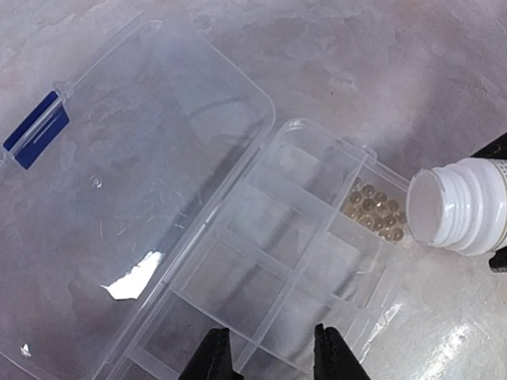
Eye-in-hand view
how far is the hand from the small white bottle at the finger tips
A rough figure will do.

approx. 3 inches

